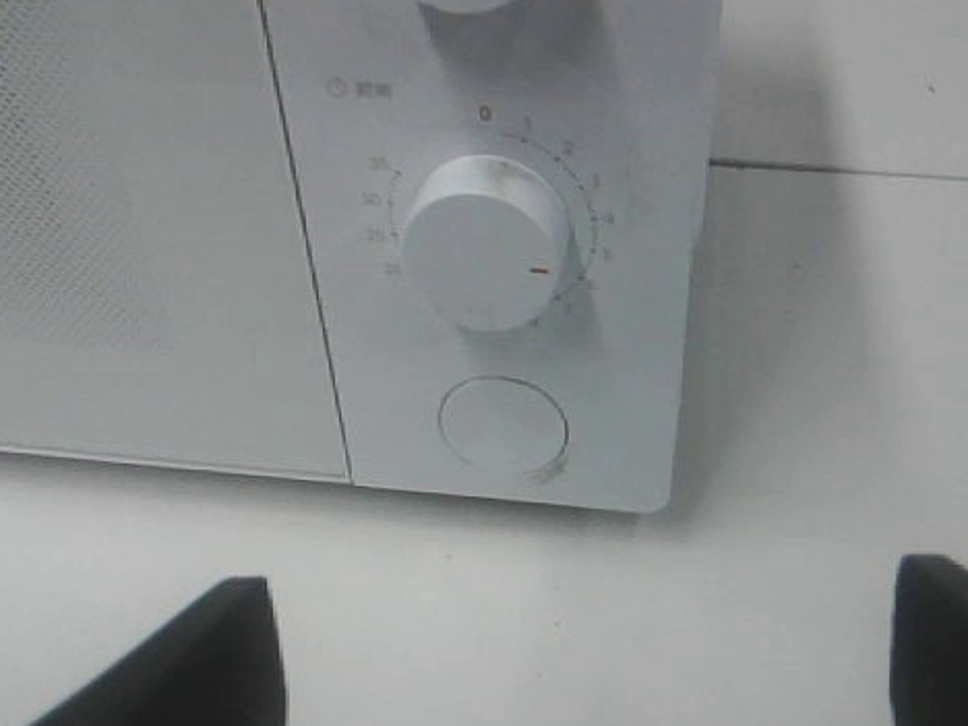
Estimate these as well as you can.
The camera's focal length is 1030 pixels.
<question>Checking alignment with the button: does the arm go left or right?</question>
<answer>Left.</answer>
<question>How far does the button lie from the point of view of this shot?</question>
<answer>27.6cm.</answer>
